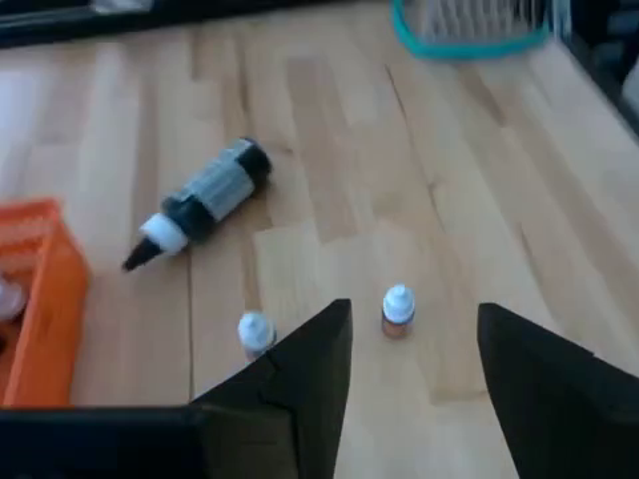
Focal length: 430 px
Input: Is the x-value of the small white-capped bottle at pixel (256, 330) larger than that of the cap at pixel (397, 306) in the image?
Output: no
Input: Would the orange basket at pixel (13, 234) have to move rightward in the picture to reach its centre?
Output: yes
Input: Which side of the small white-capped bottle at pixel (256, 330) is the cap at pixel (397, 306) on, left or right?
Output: right
